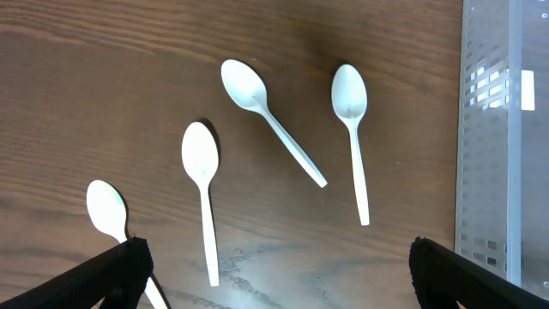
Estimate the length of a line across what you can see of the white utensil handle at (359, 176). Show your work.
Real span ≈ 10.2 cm
Opposite edges: (354, 128), (364, 224)
Span in pixels = √((364 - 354)² + (224 - 128)²) = 97 px
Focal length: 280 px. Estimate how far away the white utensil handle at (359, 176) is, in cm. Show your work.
Depth = focal length × real span / span in pixels = 280 × 10.2 / 97 = 29.4 cm
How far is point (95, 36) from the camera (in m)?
0.325
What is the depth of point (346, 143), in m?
0.301
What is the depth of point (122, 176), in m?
0.302
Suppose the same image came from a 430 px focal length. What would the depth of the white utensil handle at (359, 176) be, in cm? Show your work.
Depth = focal length × real span / span in pixels = 430 × 10.2 / 97 = 45.2 cm
